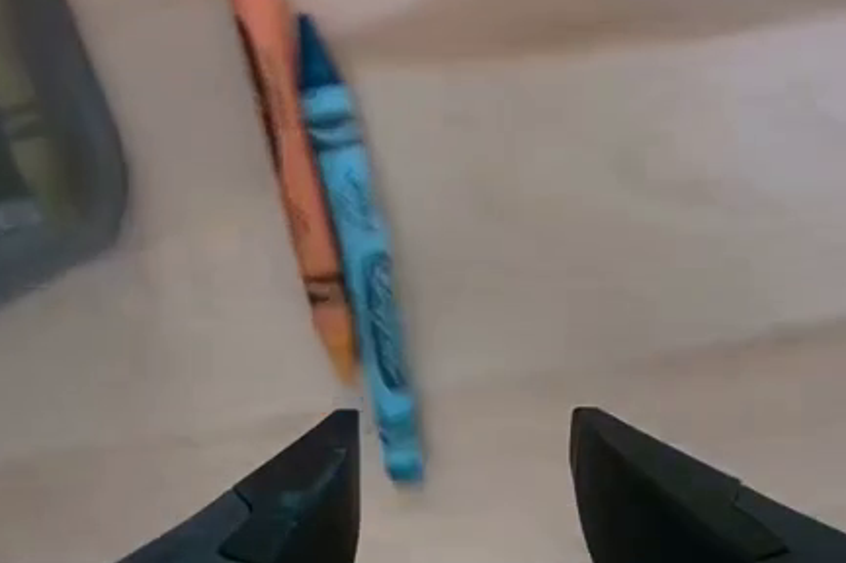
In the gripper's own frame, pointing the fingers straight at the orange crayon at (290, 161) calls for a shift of 1.4 inches to the left and 1.7 inches up.
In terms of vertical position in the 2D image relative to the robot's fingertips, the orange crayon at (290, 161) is further up.
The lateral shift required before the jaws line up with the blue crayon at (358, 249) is 0.8 inches to the left.
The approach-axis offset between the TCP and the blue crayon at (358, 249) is 1.1 inches.
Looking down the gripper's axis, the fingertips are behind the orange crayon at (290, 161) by 1.3 inches.
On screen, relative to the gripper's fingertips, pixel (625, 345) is higher.
